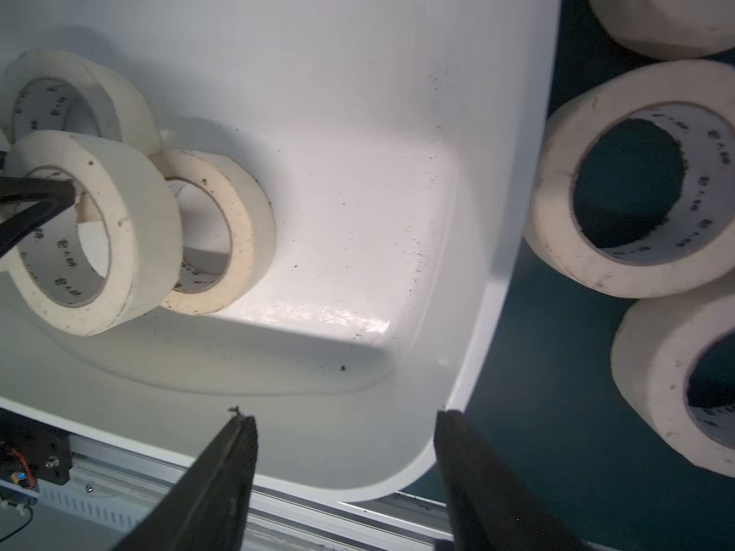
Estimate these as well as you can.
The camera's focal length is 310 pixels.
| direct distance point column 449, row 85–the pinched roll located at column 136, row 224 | 21.2 cm |
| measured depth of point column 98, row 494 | 33.6 cm |
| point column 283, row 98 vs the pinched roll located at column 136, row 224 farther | point column 283, row 98 |
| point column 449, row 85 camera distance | 20.7 cm |
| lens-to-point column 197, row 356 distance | 26.3 cm |
